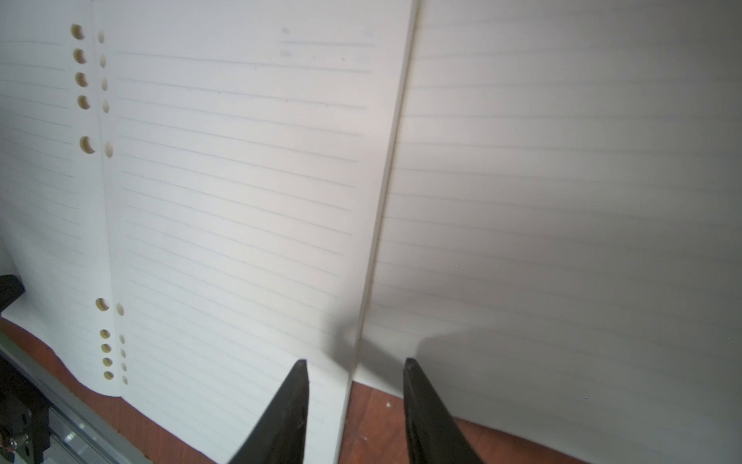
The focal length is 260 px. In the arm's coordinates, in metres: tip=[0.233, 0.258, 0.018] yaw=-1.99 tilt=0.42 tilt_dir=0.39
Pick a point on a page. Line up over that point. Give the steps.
Page: pixel (557, 277)
Where the gripper would land: (371, 363)
Error right in the picture ~ 0.058 m
Error up in the picture ~ 0.040 m
Picture right, in the arm's axes = (cos(yaw), sin(yaw)) = (cos(-1.99), sin(-1.99)) = (-0.407, -0.913)
Picture up, in the arm's axes = (-sin(yaw), cos(yaw)) = (0.913, -0.407)
Move = error right * picture right + error up * picture up = 0.058 * (-0.407, -0.913) + 0.040 * (0.913, -0.407) = (0.013, -0.069) m
Goal = tip + move = (0.233, 0.258) + (0.013, -0.069) = (0.246, 0.189) m
Length of the move = sqrt(0.013**2 + (-0.069)**2) = 0.070 m
Lined up already (within 0.02 m)? 0.070 >= 0.02, so no
